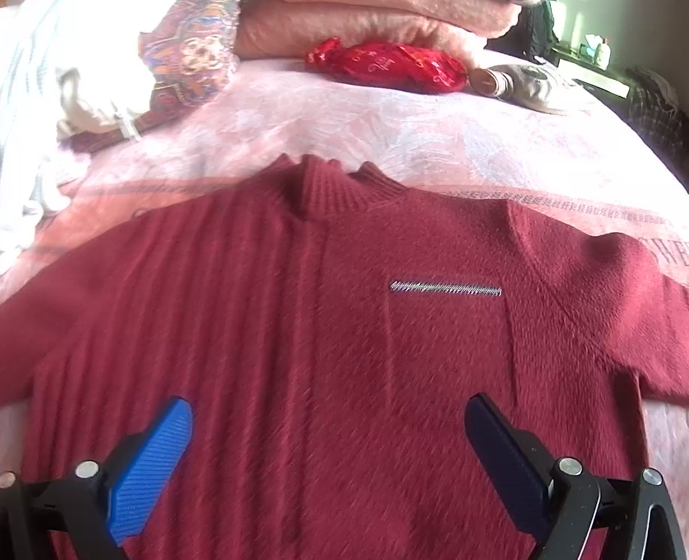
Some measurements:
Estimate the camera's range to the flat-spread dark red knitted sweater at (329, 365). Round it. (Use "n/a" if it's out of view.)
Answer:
around 20cm
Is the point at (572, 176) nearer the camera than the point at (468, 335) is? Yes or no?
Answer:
no
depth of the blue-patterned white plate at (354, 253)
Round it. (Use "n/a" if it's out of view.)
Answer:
n/a
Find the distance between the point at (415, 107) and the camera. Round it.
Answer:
around 45cm
